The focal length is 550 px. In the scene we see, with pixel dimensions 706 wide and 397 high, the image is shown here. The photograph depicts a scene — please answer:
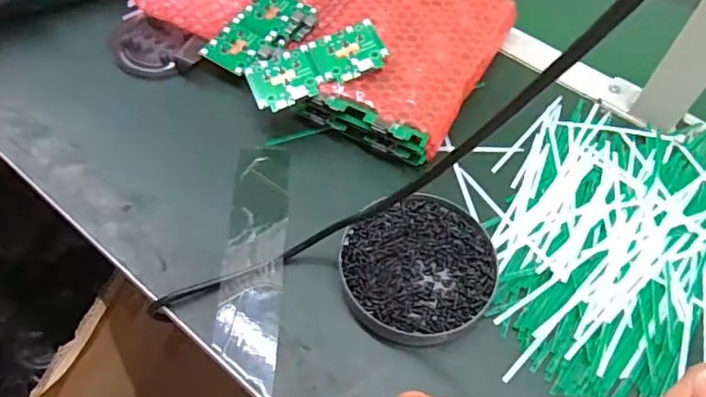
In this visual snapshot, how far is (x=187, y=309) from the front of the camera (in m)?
0.388

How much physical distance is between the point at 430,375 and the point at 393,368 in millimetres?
25

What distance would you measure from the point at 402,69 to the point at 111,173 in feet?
0.844

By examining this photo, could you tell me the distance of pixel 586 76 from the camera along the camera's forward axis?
534 mm

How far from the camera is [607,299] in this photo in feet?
1.294

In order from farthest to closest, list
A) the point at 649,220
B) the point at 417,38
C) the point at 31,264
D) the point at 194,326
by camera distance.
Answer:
the point at 31,264 > the point at 417,38 > the point at 649,220 > the point at 194,326

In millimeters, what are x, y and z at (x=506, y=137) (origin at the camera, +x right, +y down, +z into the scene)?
(136, -54, 485)

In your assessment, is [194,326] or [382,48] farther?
[382,48]

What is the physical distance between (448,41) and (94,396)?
481 millimetres

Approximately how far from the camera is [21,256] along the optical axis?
2.783 ft

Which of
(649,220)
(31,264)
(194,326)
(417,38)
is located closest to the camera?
(194,326)

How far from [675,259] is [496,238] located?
135mm

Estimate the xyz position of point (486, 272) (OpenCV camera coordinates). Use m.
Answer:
(0.096, 0.053, 0.392)

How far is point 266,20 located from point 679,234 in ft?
1.348

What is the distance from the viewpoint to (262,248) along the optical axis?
1.349 ft

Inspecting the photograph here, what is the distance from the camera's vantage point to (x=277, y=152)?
0.467 m

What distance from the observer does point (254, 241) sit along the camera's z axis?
415 millimetres

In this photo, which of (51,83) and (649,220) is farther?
(51,83)

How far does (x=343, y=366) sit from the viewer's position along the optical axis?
1.214 ft

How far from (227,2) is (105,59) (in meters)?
0.135

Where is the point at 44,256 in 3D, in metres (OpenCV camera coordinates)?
(-0.477, 0.090, 0.846)

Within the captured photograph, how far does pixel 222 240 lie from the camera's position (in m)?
0.422

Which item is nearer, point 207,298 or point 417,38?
point 207,298
